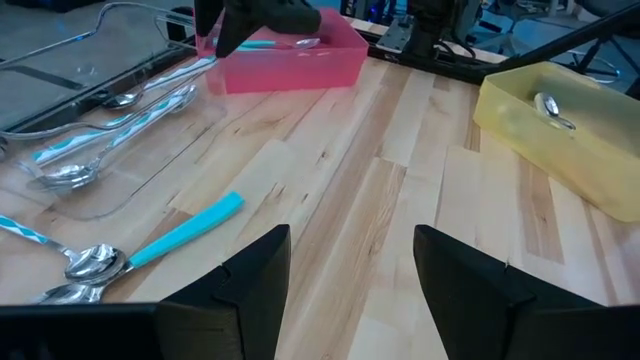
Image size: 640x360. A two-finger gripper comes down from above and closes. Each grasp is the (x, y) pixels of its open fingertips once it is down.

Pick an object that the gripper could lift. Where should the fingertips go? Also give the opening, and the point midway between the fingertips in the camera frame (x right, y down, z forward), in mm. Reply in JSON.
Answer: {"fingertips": [[92, 125], [161, 128]], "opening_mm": 81, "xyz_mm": [-241, -69, 395]}

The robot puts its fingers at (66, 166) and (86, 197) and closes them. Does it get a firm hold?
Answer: Yes

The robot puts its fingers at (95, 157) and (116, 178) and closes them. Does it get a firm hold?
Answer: No

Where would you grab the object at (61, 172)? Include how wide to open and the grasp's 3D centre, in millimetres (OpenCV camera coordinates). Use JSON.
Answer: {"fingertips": [[58, 166], [86, 200]], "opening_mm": 65, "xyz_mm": [-252, 0, 322]}

